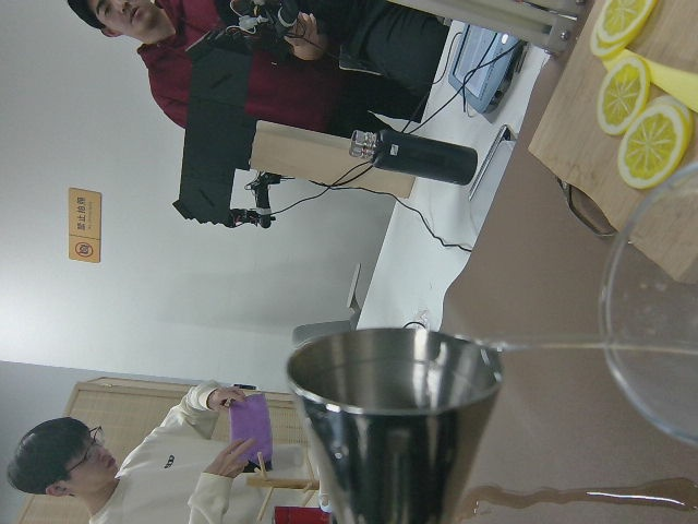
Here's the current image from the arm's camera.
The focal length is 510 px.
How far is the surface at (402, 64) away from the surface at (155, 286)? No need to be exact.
Approximately 7 ft

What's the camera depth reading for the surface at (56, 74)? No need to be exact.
Approximately 7 ft

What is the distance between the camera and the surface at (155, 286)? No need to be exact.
Approximately 9 ft

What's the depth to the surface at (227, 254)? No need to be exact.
Approximately 9 ft

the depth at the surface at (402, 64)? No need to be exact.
Approximately 4 ft

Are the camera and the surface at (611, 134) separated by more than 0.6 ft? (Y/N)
Y

